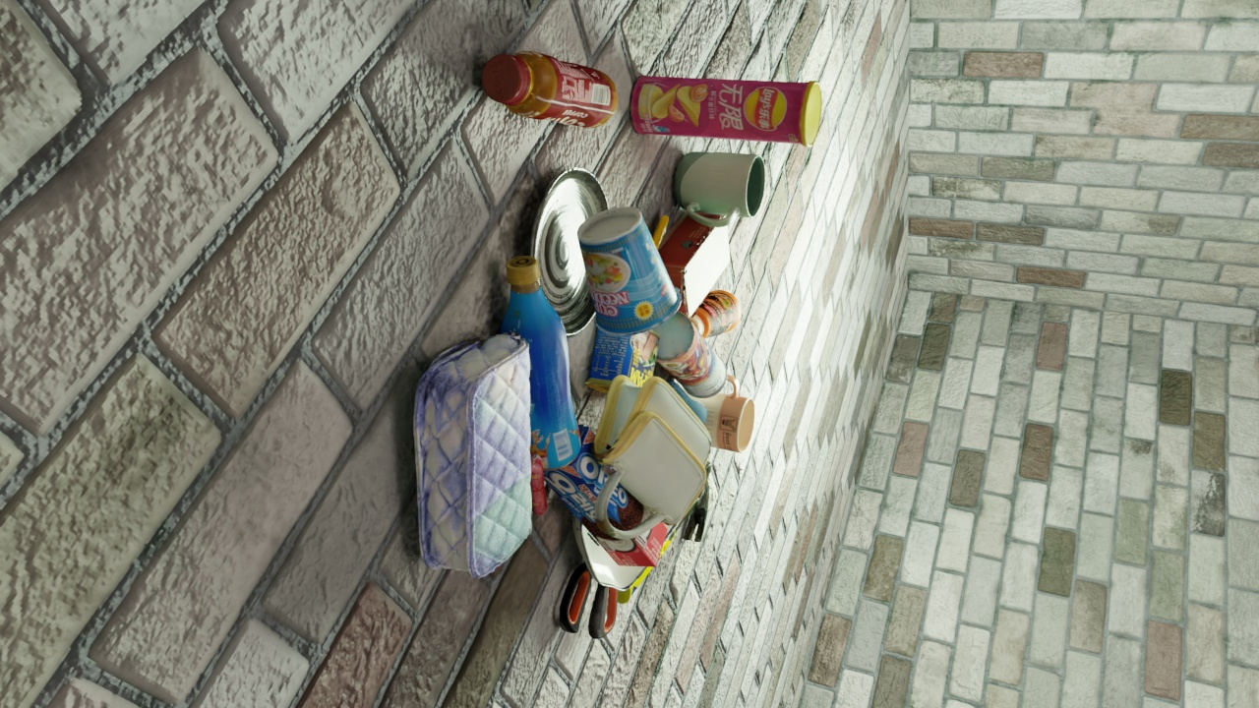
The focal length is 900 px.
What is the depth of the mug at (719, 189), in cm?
120.9
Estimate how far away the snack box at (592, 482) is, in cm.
101.8
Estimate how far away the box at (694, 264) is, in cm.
121.9
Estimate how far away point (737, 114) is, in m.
1.003
